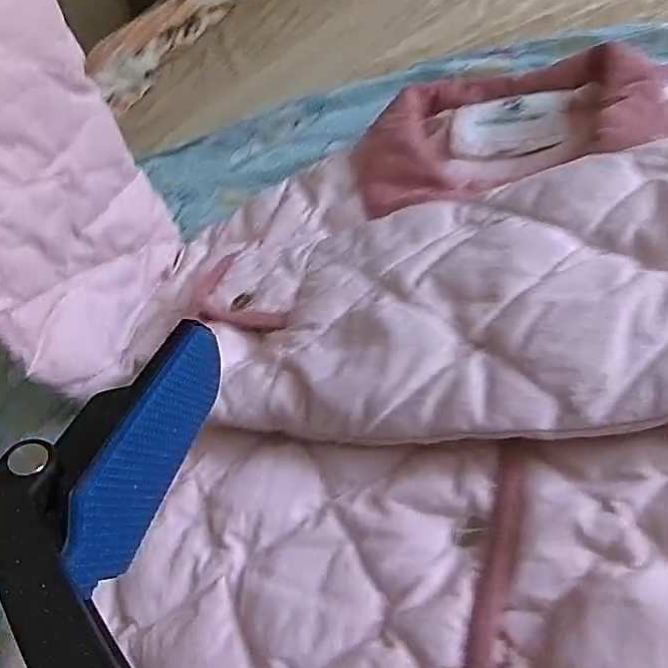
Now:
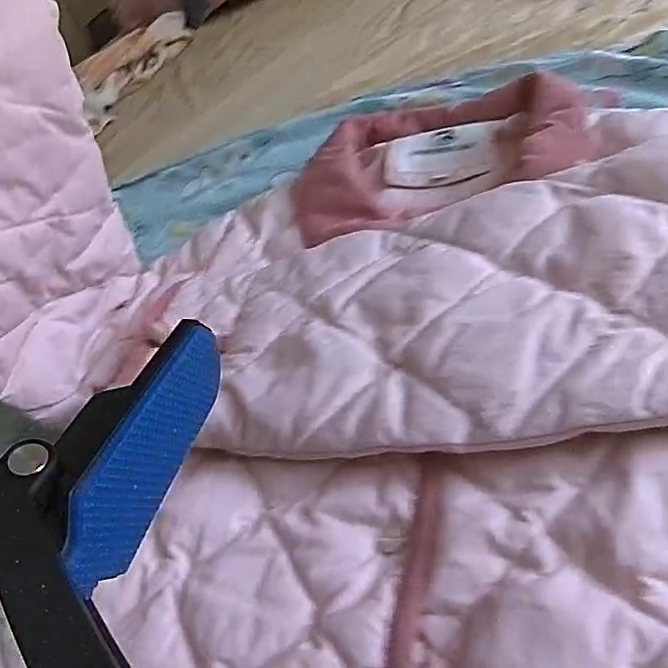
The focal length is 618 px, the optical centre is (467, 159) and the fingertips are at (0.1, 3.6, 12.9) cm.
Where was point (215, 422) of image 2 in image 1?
[274, 404]
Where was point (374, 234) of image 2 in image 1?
[445, 206]
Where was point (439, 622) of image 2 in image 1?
[521, 618]
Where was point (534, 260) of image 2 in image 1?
[620, 236]
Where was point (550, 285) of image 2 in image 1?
[638, 263]
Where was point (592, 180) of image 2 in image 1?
out of view
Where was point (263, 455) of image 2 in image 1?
[328, 440]
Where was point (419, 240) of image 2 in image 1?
[495, 213]
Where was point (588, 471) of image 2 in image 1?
out of view
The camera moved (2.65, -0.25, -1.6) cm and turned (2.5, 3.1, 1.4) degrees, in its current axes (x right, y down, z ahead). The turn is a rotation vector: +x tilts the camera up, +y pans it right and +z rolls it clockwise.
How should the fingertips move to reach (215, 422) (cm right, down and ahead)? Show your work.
Same point in image 1: (274, 404)
Lens distortion: too large to triangulate
Estimated depth ≈ 28.8 cm
Right of the camera ≈ -13.5 cm
Down from the camera ≈ 14.1 cm
Offset = (right, down, depth) − fingertips = (-13.5, 14.1, 28.8) − (0.1, 3.6, 12.9) = (-13.6, 10.5, 15.9) cm
Would closing now pinch that exact spot? no
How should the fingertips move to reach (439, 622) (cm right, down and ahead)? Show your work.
Same point in image 1: (521, 618)
Lens distortion: too large to triangulate
Estimated depth ≈ 19.7 cm
Right of the camera ≈ -1.1 cm
Down from the camera ≈ 18.7 cm
Offset = (right, down, depth) − fingertips = (-1.1, 18.7, 19.7) − (0.1, 3.6, 12.9) = (-1.2, 15.1, 6.8) cm
Would closing now pinch that exact spot? no
